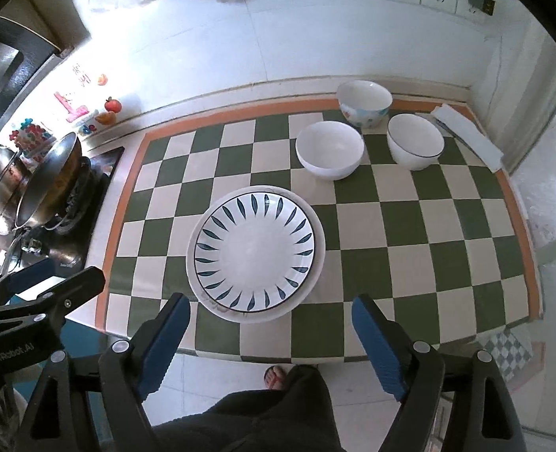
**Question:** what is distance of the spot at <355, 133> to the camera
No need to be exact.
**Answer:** 15 in

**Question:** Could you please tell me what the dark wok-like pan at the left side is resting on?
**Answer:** The pan is resting on the black stove.

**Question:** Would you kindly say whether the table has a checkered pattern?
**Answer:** Yes, the table has a checkered pattern.

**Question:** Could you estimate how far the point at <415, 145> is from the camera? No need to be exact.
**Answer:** 16 in

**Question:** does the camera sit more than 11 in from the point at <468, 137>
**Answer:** yes

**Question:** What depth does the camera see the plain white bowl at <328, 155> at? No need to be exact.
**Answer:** 17 in

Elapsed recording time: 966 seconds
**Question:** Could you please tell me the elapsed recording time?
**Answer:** 966 seconds

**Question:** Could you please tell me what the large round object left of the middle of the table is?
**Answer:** A white dish with dark stripes

